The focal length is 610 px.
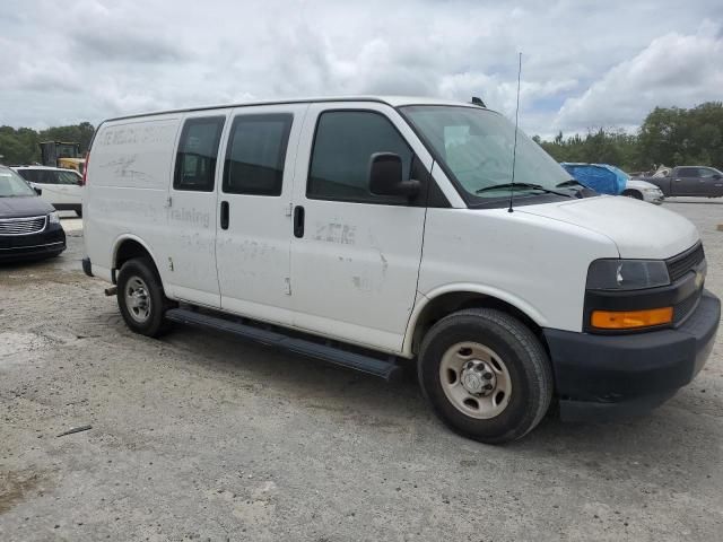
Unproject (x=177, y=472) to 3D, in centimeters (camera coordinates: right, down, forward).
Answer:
(-102, 112, 337)

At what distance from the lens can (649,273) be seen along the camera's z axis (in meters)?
3.19

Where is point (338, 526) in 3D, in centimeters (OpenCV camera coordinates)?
(-11, 122, 288)

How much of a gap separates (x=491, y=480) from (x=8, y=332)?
16.7 feet

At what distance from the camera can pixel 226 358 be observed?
5332 mm

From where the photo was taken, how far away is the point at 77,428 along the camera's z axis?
3.92m

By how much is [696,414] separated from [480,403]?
160cm

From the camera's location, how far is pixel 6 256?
31.4 ft

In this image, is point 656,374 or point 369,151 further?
point 369,151

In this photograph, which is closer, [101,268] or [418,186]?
[418,186]

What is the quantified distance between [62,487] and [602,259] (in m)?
3.07

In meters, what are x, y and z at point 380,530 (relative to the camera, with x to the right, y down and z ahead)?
(0.09, 1.22, 2.86)

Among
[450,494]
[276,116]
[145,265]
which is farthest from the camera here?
[145,265]

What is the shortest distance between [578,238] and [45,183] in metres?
18.7

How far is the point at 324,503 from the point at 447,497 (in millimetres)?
633

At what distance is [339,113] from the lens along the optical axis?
164 inches

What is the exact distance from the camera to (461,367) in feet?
12.1

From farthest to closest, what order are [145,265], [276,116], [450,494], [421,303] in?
[145,265]
[276,116]
[421,303]
[450,494]

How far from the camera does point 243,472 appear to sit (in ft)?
11.0

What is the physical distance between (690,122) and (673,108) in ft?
8.06

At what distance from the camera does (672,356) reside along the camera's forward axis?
319 cm

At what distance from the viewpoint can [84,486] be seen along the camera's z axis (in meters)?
3.23
